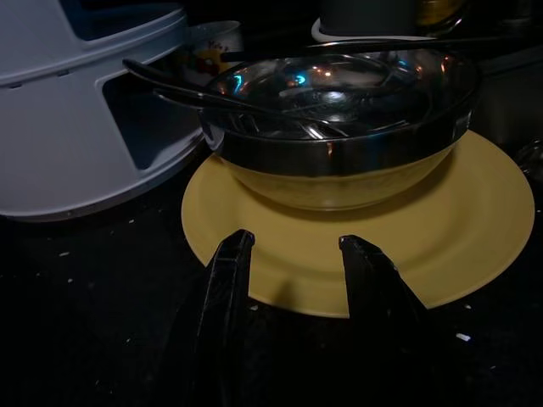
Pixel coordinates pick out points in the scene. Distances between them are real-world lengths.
Say how far pixel 355,267 is from pixel 441,88. No need to be exact. -> 17 cm.
How far would I have to move to get from pixel 493,179 to pixel 227,28 in a straight line? No need to be exact. -> 31 cm.
Find the distance between pixel 441,88 and the camera. No need to be exact. -> 21 cm.
How far off is pixel 5,186 from whoever took this picture? No need to be exact. -> 25 cm.
Is pixel 355,267 less than 13 cm out from the lens? Answer yes or no. -> Yes.
Please tell me whether pixel 493,179 or pixel 227,28 is farther from the camera. -> Pixel 227,28.
How far is pixel 249,333 from where the picture was taken? No need to be exact. -> 16 cm.
